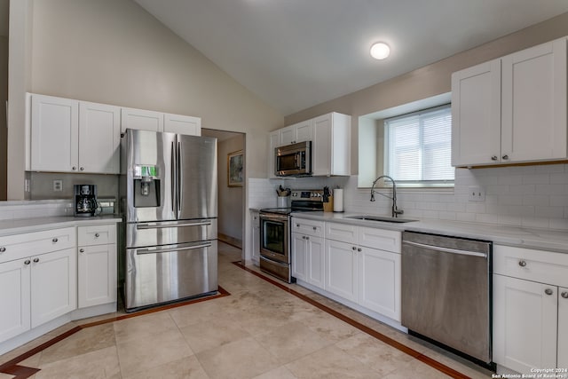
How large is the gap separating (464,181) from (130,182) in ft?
10.4

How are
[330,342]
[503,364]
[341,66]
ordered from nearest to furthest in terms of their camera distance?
[503,364], [330,342], [341,66]

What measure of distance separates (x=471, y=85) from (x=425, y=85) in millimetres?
726

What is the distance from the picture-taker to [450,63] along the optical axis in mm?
2734

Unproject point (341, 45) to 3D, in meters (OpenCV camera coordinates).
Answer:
(0.63, -1.58, 3.13)

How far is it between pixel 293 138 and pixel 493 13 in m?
2.58

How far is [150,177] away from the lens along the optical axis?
114 inches

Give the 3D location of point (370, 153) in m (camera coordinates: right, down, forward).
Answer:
(1.14, -0.48, 3.75)

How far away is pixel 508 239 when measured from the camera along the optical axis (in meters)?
1.77

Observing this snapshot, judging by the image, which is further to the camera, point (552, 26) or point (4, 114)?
point (4, 114)

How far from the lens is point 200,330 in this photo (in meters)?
2.46

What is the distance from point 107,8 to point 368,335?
4.57 m

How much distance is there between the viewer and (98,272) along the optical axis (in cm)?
273

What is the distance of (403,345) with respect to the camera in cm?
222

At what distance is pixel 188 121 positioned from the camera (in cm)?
372

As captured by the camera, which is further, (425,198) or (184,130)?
(184,130)

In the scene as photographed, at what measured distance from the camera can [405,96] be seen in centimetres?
313

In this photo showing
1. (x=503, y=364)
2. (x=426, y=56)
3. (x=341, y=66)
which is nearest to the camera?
(x=503, y=364)

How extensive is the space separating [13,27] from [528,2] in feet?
14.6

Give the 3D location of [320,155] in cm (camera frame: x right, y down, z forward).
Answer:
(49, -45, 378)

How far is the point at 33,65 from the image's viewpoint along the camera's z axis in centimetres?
303

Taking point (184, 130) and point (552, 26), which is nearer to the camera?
point (552, 26)

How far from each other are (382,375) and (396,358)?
26cm
